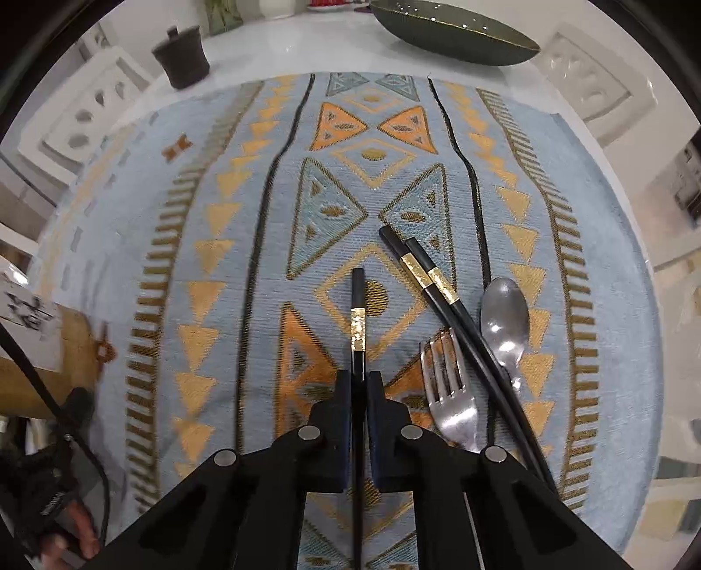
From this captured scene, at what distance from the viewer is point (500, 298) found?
13.2cm

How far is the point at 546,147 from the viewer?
0.180m

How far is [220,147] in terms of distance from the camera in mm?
182

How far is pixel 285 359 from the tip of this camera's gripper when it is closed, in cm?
3.7

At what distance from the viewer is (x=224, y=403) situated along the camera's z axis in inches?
4.99

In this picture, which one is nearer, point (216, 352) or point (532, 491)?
point (532, 491)

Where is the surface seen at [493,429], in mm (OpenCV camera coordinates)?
(74, 62, 119)

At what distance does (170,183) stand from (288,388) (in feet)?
0.646

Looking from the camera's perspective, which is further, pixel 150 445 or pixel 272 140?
pixel 272 140

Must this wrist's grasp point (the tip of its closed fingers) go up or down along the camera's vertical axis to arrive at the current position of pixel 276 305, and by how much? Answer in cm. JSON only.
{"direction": "up", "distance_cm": 3.9}

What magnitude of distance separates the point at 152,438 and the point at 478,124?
35.3 cm

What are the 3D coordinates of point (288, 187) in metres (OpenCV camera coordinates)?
(-0.041, -0.080, 0.159)

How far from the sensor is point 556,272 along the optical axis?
0.138 m

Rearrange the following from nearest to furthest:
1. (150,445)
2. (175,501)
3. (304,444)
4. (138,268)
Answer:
1. (175,501)
2. (304,444)
3. (150,445)
4. (138,268)

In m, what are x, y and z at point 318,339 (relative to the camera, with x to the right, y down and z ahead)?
(-0.017, 0.014, 0.134)

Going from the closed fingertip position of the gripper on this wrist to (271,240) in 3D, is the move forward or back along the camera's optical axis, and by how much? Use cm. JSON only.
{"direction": "forward", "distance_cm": 2.0}

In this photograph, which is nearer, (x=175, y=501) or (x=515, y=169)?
(x=175, y=501)

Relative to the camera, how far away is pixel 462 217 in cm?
14.9

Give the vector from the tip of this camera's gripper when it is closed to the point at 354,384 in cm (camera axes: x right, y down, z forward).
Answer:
(0.0, -0.3, -0.9)

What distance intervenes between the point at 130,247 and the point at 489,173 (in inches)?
11.06

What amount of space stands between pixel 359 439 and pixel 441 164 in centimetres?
17.9

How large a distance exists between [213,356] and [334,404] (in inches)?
3.09

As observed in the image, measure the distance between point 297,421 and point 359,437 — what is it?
0.032 meters

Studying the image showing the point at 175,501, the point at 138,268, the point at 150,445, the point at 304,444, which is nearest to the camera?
the point at 175,501

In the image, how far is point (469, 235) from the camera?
5.74 inches

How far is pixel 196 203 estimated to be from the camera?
0.161 meters

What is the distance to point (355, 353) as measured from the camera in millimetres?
125
